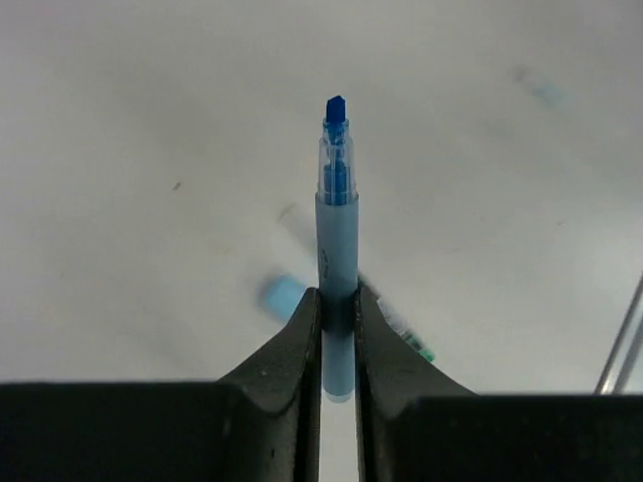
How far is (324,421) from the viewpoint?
31.4 cm

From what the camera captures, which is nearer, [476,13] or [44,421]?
[44,421]

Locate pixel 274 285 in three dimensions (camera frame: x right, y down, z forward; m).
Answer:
(-0.028, 0.027, 0.302)

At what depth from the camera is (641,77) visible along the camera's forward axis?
412mm

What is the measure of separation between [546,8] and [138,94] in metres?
0.327

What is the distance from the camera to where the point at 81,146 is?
291 millimetres

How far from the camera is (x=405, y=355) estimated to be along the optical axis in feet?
0.319

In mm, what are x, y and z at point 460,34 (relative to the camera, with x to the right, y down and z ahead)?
(106, -158, 366)

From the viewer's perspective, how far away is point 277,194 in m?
0.319

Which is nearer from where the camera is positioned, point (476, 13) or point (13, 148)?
point (13, 148)

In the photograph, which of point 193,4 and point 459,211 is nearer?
point 193,4

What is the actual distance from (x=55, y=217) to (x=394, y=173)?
214mm

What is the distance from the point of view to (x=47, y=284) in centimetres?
28.0

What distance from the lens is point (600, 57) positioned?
0.401 meters

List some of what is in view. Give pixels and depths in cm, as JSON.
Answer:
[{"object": "thin blue pen", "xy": [335, 217], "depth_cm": 12.4}, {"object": "table", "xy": [123, 123], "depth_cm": 29.8}]

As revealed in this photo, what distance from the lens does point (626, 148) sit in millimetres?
401

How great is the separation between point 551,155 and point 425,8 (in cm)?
15.1

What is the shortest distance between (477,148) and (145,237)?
24.2 cm
